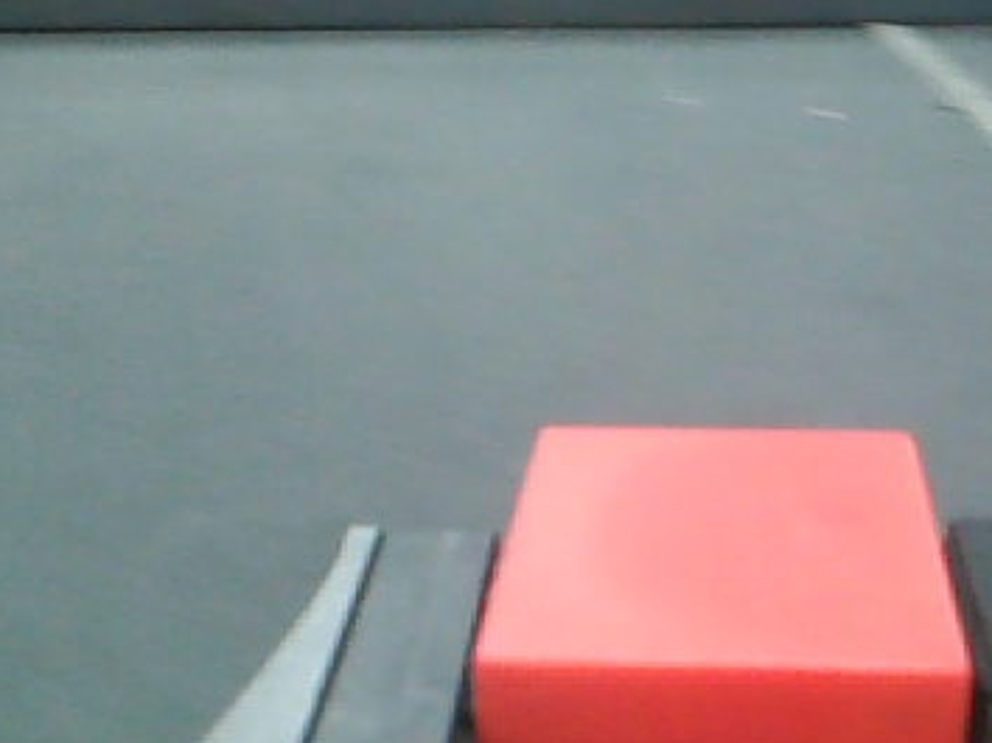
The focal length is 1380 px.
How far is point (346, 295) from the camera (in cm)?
65.4
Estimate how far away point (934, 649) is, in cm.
9.8
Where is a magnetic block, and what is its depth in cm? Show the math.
Pixel: (727, 677)
Edges: (477, 693), (970, 693)
Apparent span = 970 - 477 = 493 px
True span ~ 3.4 cm
Depth = focal length * true span / apparent span = 1380 * 3.4 / 493 = 9.5 cm
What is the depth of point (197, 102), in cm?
88.8
